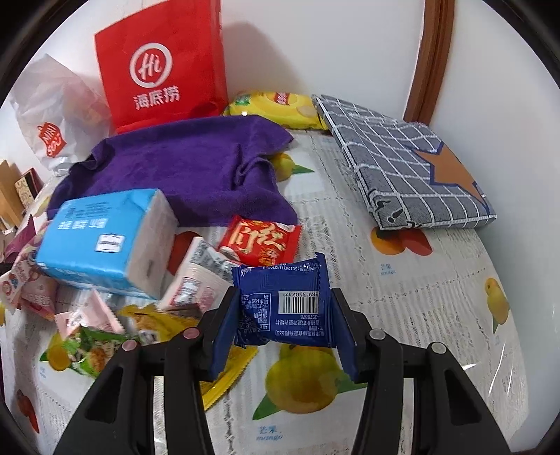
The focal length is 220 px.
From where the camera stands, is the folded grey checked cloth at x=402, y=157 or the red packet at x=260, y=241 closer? The red packet.
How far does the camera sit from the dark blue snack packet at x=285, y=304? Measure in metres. 0.102 m.
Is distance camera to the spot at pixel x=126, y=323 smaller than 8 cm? No.
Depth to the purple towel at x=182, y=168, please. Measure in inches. 10.4 in.
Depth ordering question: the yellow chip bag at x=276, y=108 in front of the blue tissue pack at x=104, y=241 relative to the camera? No.
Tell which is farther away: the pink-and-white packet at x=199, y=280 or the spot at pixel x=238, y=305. The pink-and-white packet at x=199, y=280.
